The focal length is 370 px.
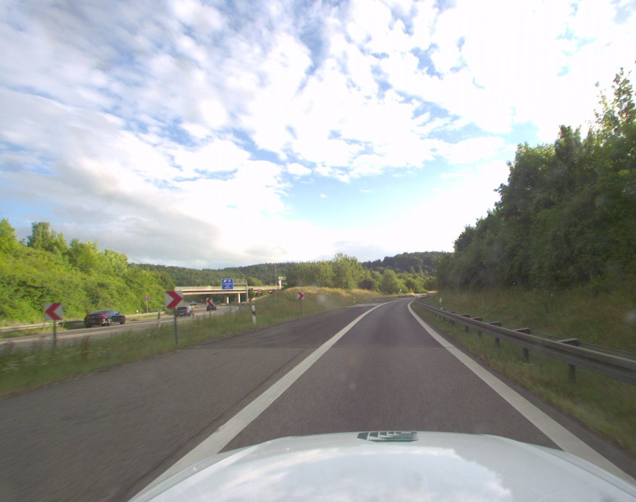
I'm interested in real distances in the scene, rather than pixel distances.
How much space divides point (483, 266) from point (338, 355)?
2514cm

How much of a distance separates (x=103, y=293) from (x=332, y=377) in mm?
56721

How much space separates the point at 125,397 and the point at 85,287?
58.2 meters

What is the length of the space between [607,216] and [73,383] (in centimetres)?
1868

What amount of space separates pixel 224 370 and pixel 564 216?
1649 cm

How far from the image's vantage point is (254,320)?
18217mm

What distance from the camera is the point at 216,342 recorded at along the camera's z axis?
41.1 ft

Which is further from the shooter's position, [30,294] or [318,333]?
[30,294]

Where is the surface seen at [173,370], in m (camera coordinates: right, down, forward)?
(-2.92, 2.49, 8.09)

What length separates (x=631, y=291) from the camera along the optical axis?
1012 cm

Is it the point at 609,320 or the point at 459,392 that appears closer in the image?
the point at 459,392

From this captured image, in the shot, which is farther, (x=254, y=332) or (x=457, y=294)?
(x=457, y=294)

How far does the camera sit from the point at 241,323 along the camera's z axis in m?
18.2

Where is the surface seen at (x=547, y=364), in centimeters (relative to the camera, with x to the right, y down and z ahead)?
(433, 208, 609)

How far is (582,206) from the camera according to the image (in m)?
15.6

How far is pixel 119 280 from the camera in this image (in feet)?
244

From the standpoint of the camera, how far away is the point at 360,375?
6.59 meters

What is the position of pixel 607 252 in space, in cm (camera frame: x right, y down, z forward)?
(1167, -4, 1300)

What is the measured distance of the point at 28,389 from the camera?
6.87m

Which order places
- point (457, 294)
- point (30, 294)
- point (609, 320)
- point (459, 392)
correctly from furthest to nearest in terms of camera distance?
point (30, 294)
point (457, 294)
point (609, 320)
point (459, 392)

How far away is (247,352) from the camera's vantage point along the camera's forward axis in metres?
10.0

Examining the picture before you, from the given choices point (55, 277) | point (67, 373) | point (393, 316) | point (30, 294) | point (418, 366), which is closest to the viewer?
point (418, 366)

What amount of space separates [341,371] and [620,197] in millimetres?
14803
